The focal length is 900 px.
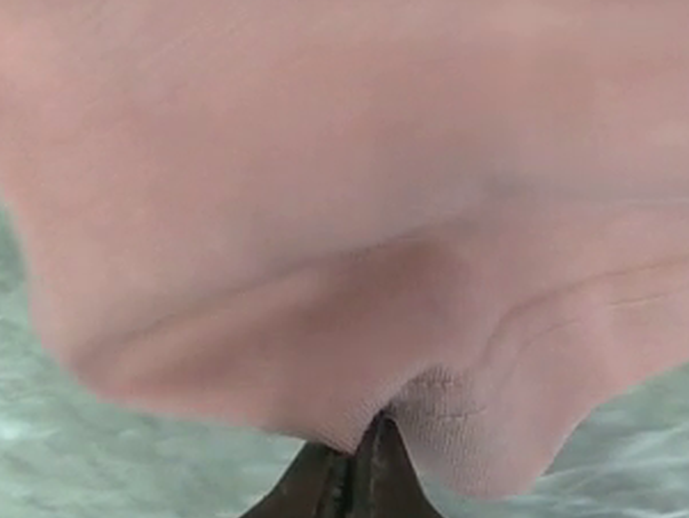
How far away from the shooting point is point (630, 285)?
171mm

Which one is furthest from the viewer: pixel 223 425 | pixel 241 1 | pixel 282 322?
pixel 223 425

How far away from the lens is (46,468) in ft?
0.625

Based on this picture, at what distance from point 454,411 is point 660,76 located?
0.069 meters

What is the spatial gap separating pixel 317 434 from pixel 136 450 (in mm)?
68

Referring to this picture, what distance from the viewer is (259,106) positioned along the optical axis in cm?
14.1

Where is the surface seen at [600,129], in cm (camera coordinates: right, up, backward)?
(4.1, 2.1, -14.4)

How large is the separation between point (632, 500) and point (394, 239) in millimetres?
107

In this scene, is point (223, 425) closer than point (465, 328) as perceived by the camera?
No

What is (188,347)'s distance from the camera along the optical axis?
16.2 cm

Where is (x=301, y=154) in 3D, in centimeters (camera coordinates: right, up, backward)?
(-0.7, 1.6, -14.5)

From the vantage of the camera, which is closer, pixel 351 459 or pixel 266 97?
pixel 351 459

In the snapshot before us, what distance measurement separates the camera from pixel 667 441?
0.203m

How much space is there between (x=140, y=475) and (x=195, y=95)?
0.306ft

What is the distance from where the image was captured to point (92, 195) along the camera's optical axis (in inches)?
5.77

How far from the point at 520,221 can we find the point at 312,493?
0.236 feet

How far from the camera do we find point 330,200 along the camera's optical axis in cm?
14.9

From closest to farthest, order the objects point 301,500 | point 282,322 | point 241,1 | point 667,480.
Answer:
point 301,500
point 241,1
point 282,322
point 667,480

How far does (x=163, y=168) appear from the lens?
14.5cm

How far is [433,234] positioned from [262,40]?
0.149 ft

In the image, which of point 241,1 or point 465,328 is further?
point 465,328

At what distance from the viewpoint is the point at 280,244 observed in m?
0.153

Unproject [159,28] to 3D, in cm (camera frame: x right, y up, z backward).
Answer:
(-2.6, 3.3, -13.2)
